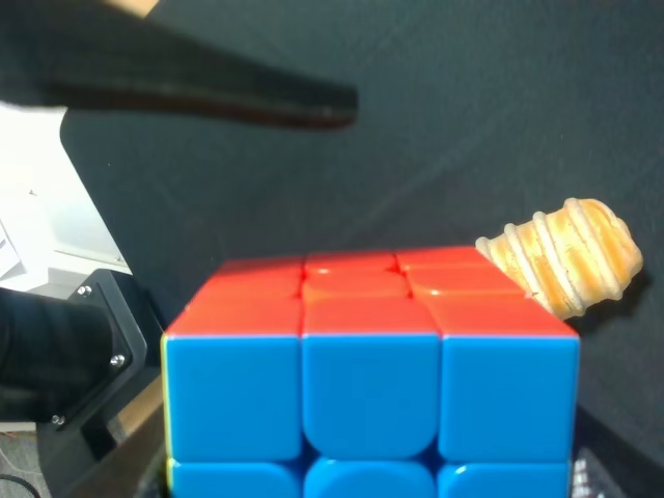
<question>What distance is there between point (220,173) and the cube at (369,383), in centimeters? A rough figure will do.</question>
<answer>about 46 cm</answer>
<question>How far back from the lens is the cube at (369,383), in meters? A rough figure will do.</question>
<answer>about 0.09 m</answer>
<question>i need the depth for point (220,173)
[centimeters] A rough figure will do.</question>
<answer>about 53 cm</answer>
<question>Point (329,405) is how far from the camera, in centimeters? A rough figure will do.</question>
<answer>about 9 cm</answer>
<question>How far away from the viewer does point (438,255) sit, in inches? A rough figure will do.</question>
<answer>about 5 in</answer>
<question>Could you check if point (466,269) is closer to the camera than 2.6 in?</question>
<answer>no</answer>
